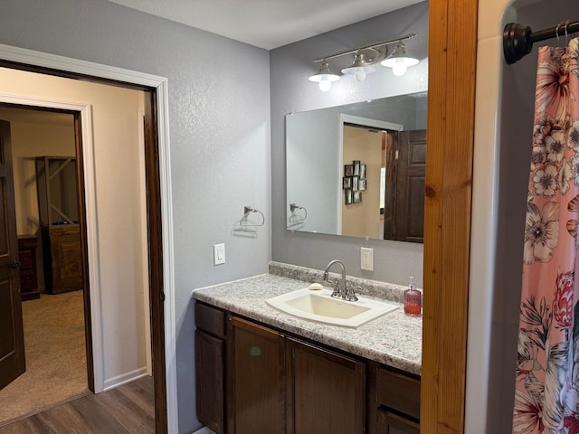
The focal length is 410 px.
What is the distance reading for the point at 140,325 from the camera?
10.3 ft

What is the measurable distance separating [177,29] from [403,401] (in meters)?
2.05

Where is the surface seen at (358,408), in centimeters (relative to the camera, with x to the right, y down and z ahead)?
(26, 73, 155)

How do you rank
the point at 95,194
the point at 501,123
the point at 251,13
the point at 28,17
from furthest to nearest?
the point at 95,194 > the point at 251,13 > the point at 28,17 > the point at 501,123

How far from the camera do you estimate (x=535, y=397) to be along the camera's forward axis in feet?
2.91

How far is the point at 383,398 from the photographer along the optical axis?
148cm

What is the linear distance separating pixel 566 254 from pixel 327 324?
1.07 m

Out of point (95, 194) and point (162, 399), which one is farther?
point (95, 194)

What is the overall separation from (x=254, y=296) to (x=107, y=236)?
1361mm

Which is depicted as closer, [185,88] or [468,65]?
[468,65]

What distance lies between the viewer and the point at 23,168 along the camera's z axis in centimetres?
553

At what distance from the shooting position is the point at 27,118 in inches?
199

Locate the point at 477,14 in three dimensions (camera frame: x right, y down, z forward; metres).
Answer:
(0.42, -0.45, 0.91)

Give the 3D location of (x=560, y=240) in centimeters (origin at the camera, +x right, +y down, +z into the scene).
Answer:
(56, 5, 84)

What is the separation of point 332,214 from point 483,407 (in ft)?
4.85

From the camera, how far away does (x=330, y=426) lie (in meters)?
1.66

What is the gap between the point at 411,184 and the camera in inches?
77.8

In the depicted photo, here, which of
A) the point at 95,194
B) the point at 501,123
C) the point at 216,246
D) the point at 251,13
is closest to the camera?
the point at 501,123

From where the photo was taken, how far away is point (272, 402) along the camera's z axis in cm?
191

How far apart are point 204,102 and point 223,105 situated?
12 cm

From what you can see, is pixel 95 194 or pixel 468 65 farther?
pixel 95 194

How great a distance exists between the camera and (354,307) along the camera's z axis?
2033mm

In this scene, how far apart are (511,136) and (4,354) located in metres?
3.42
